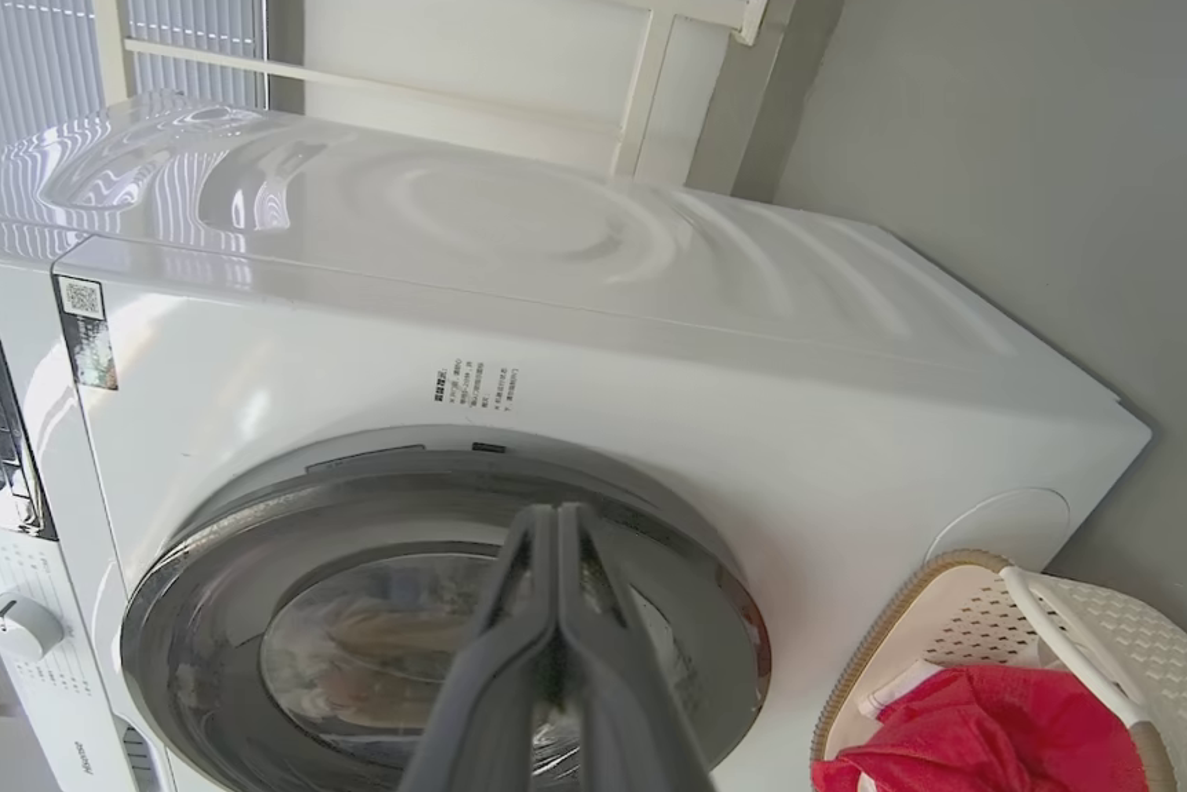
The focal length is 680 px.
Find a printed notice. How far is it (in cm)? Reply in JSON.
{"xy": [477, 384], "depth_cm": 39.0}
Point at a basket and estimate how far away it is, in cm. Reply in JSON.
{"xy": [979, 612], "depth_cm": 46.9}
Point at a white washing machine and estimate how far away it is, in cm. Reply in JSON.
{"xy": [276, 339], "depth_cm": 37.5}
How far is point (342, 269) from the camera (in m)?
0.416
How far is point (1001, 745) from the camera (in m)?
0.411
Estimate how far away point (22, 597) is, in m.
0.495
